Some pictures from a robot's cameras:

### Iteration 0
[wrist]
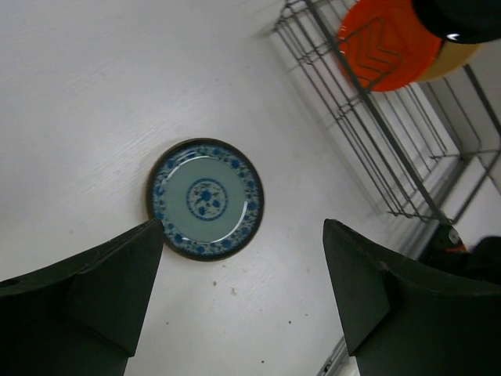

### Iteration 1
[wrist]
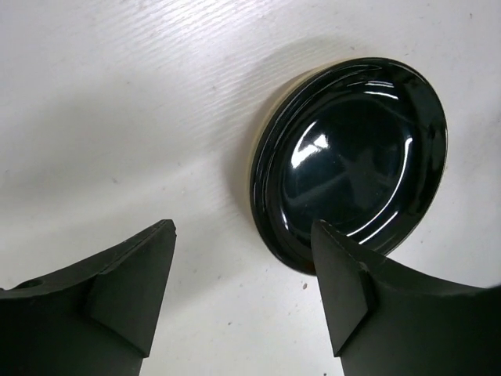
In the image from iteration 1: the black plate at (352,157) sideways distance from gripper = Right 3 inches
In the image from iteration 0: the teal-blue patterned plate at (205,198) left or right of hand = Left
